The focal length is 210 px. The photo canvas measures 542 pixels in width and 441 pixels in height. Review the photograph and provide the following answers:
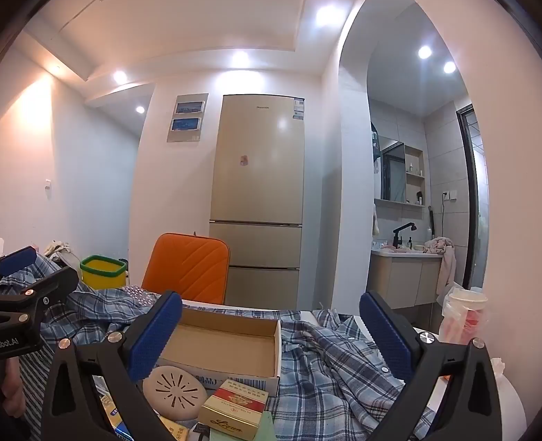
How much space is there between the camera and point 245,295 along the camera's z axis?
3.874 ft

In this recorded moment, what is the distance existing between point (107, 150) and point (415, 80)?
3.902 meters

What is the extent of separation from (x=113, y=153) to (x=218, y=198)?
2.660 meters

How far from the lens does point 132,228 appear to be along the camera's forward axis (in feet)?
5.456

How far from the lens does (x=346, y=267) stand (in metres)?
1.287

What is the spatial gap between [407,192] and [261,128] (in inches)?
59.32

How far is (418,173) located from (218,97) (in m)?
2.087

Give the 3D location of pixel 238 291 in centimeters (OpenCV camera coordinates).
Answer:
(-19.2, 41.0, 118.1)

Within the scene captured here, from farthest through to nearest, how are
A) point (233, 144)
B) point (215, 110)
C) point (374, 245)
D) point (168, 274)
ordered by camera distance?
point (215, 110) > point (374, 245) > point (233, 144) > point (168, 274)

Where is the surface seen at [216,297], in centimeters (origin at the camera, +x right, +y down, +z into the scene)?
(-16.1, 22.5, 58.2)

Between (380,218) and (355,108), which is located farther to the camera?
(380,218)

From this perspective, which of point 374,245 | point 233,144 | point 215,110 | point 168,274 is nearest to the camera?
point 168,274

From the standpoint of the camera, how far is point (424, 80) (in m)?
1.249

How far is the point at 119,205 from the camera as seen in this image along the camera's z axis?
2.765 m

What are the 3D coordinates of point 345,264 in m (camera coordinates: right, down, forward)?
(0.479, 0.282, 1.287)

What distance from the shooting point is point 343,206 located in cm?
129.7

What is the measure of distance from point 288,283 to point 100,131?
10.477 feet

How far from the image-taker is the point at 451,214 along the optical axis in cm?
146.0

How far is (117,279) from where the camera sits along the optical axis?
17.42 inches

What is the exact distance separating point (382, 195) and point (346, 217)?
2.421ft

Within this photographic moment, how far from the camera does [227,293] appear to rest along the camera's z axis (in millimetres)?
1179

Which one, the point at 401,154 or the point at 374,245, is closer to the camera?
the point at 374,245

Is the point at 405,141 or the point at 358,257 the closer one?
the point at 358,257
